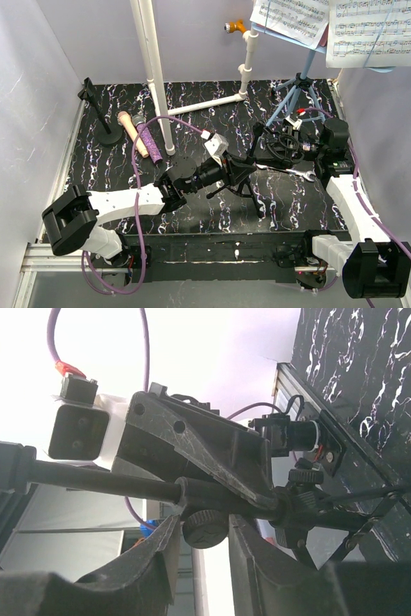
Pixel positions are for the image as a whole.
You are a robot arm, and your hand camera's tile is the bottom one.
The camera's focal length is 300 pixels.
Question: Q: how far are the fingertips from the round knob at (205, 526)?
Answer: 0.8 centimeters

